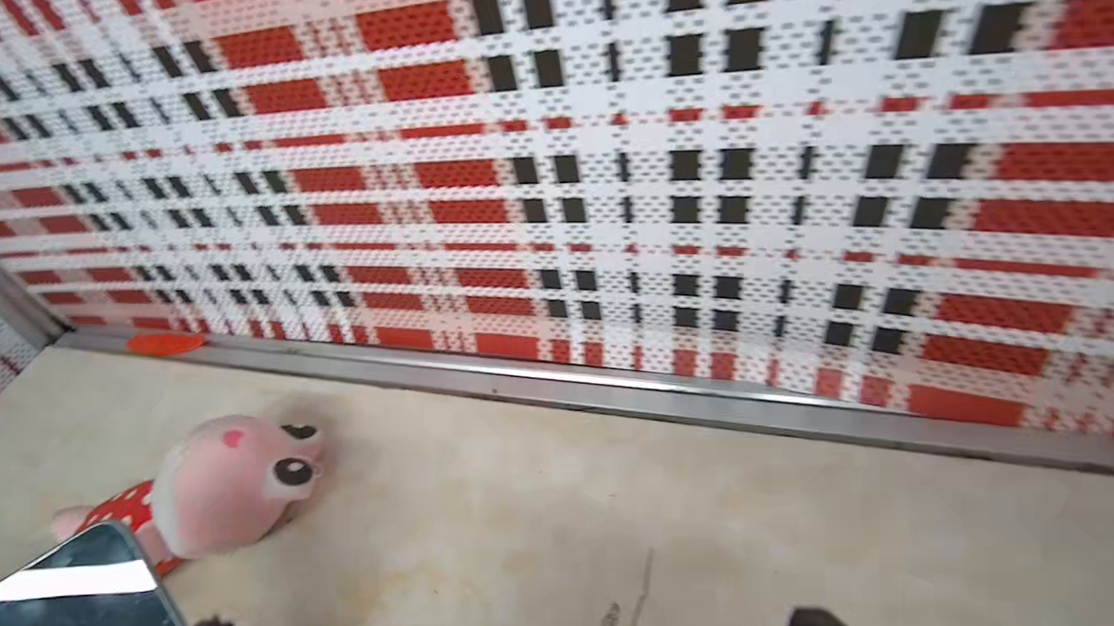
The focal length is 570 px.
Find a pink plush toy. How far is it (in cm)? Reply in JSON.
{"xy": [242, 468], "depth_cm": 40.7}
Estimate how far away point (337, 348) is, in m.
0.604
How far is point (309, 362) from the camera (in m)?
0.597
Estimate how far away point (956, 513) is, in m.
0.352
